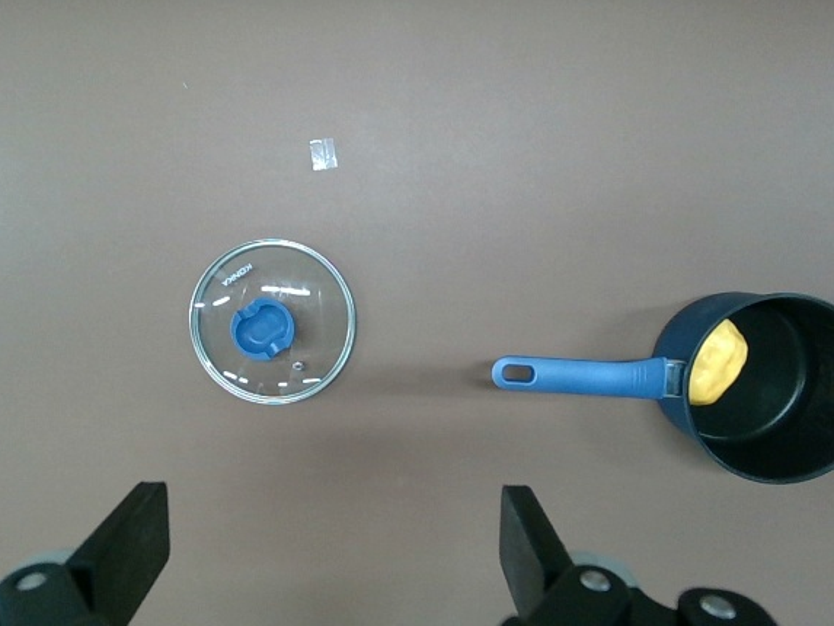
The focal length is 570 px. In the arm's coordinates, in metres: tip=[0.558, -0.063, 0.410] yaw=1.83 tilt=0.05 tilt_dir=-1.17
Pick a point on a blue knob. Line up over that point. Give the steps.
Blue knob: pixel (262, 326)
Going straight down, the gripper lands at: (383, 303)
Offset right in the image ≈ -0.117 m
Offset up in the image ≈ -0.017 m
Image right, in the arm's axes = (cos(yaw), sin(yaw)) = (cos(1.83), sin(1.83)) = (-0.256, 0.967)
Image up, in the arm's axes = (-sin(yaw), cos(yaw)) = (-0.967, -0.256)
Move = offset right · image right + offset up · image up = -0.117 · (-0.256, 0.967) + (-0.017) · (-0.967, -0.256) = (0.046, -0.109) m
New position = tip + move = (0.558, -0.063) + (0.046, -0.109) = (0.604, -0.172) m
Distance to move = √(0.046² + (-0.109)²) = 0.118 m
Lined up already (within 0.02 m)? 0.118 ≥ 0.02, so no
